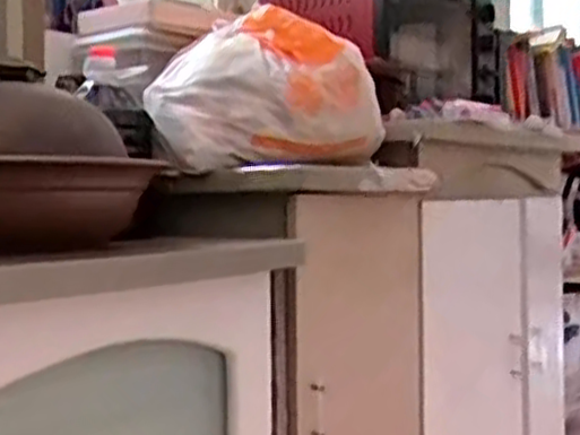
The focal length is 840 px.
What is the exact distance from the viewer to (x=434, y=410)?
153.8 centimetres

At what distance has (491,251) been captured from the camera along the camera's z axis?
58.54 inches

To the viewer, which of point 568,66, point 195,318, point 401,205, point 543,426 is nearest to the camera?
point 195,318

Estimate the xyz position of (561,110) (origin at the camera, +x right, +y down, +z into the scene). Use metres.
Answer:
(0.875, -0.348, 2.786)

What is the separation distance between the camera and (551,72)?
2.581 meters

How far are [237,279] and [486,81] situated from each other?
1.054 metres

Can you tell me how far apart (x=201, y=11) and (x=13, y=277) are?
2.259ft

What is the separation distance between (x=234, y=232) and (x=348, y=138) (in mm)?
219

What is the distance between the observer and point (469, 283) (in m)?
1.471

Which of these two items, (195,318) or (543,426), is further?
(543,426)

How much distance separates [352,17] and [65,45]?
54.9 centimetres

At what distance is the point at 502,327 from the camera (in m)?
1.547

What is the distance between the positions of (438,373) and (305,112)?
60.4cm

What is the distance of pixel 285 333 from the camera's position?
3.629ft

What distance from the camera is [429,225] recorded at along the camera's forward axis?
1364 millimetres

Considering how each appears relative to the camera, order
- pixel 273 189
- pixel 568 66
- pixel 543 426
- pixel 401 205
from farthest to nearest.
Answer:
pixel 568 66 → pixel 543 426 → pixel 401 205 → pixel 273 189

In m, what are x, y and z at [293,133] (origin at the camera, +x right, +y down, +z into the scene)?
(0.004, -0.116, 1.166)

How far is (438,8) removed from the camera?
1.795 m

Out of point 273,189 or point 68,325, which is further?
point 273,189

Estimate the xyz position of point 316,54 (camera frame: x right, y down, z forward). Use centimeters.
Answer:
(4.0, -25.1, 129.5)

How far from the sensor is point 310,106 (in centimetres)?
114.8

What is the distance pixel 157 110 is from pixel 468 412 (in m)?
0.825

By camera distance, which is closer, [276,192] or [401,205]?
[276,192]
